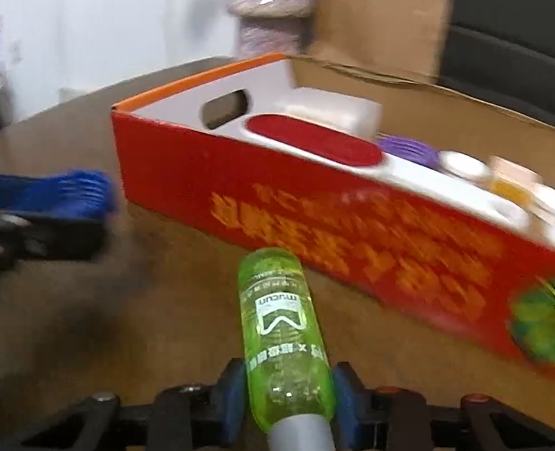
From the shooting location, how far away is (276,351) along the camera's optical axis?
13.1cm

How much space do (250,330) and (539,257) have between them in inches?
4.86

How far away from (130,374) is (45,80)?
1473 millimetres

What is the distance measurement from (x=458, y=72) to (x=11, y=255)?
476mm

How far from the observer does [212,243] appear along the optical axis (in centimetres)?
25.1

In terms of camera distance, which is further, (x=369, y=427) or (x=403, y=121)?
(x=403, y=121)

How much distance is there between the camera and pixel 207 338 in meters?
0.192

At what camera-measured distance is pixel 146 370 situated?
6.87 inches

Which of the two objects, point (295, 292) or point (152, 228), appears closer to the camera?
point (295, 292)

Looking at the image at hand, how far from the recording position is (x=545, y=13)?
13.20 inches

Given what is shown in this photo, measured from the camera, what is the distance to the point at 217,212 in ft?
0.801

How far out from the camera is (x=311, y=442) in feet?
0.345

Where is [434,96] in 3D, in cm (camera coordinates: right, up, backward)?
(14.6, 12.6, -35.9)

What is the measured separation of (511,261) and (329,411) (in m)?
0.104

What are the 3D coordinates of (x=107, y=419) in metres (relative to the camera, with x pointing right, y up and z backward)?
(-0.036, -0.039, -0.074)

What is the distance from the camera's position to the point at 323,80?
0.411 meters

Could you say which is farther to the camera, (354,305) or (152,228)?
(152,228)

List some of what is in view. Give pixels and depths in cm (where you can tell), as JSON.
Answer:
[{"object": "blue cap", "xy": [67, 194], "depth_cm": 19.2}, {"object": "green transparent bottle", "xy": [281, 317]}]
